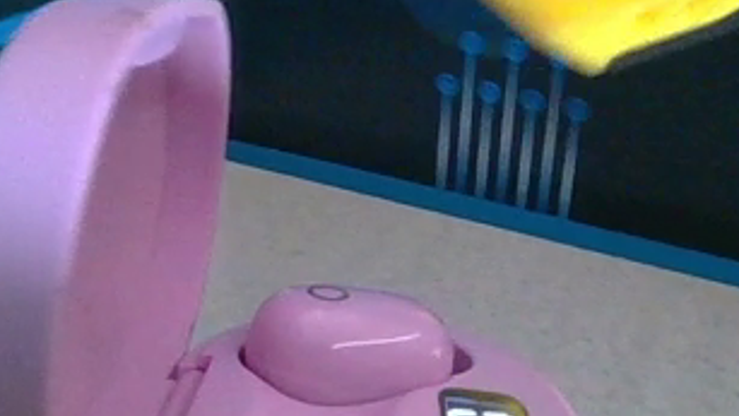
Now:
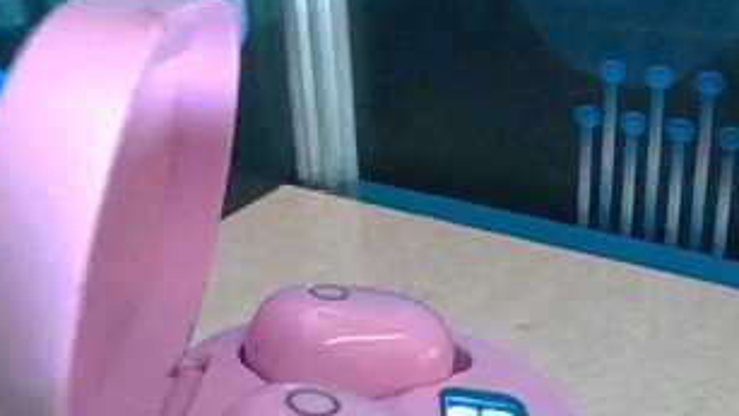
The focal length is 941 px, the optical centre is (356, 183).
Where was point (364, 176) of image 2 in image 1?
[233, 136]
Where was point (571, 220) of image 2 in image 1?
[430, 181]
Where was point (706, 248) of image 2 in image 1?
[552, 210]
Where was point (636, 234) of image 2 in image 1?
[489, 196]
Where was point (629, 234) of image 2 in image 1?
[483, 196]
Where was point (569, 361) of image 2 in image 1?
hidden
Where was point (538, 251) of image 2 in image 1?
[398, 211]
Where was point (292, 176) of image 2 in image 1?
hidden
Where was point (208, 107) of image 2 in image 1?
moved
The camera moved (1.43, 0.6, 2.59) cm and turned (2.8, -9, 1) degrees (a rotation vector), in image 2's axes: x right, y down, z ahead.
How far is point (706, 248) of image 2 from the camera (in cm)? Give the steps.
In image 1: (552, 210)
Lens distortion: small
Without the rotation = (552, 210) rotated by (-2.8, 9, -1) degrees = (714, 254)
Shift in x = 714 - 706 = 8 px, too small to triangulate
Estimated depth ~ 71.3 cm
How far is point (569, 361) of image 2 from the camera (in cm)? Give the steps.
In image 1: hidden, so can't triangulate
Estimated depth ~ 58.4 cm
